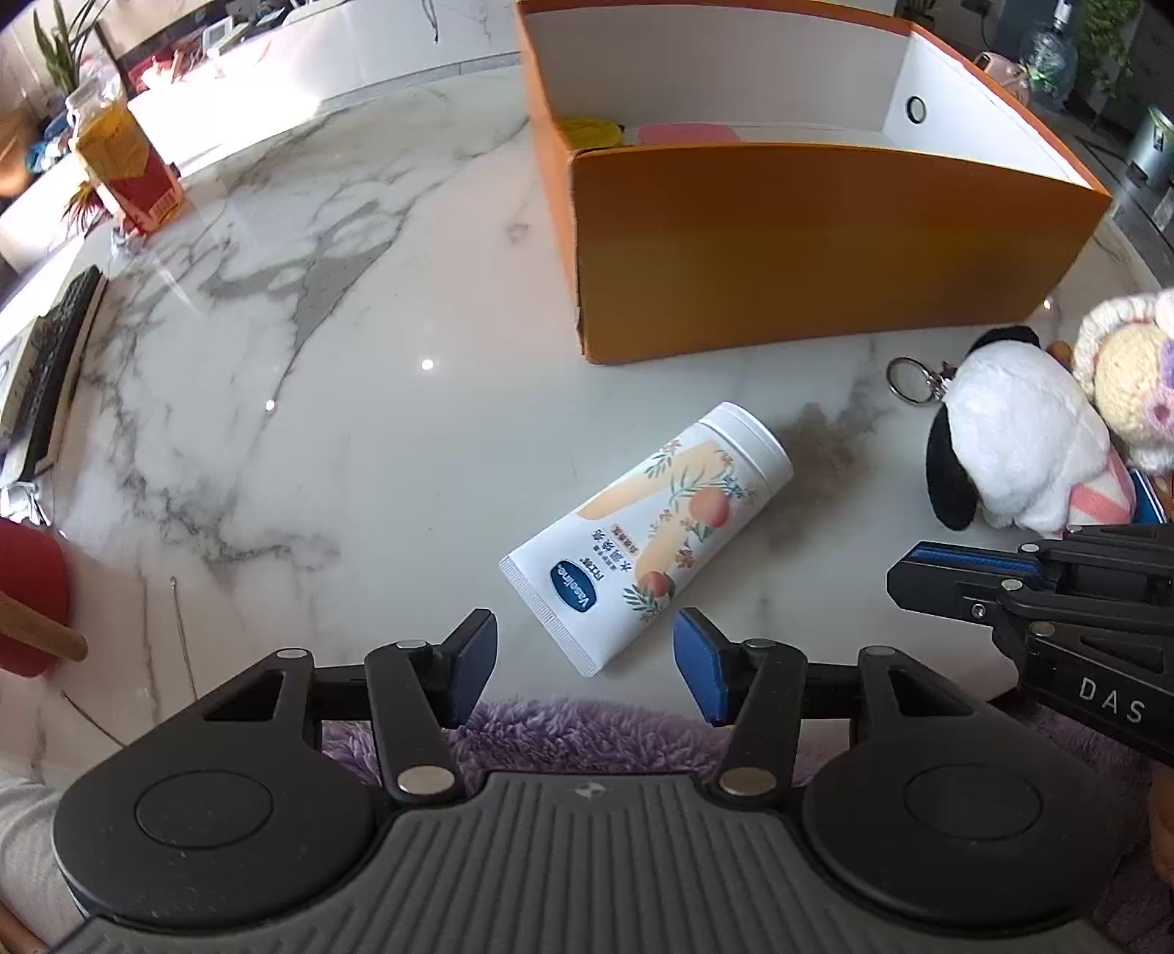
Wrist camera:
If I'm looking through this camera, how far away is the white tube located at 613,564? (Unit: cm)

19.0 cm

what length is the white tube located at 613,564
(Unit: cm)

11.0 cm

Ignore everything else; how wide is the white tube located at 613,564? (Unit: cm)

4.4 cm

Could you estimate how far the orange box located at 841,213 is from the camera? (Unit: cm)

17.4 cm

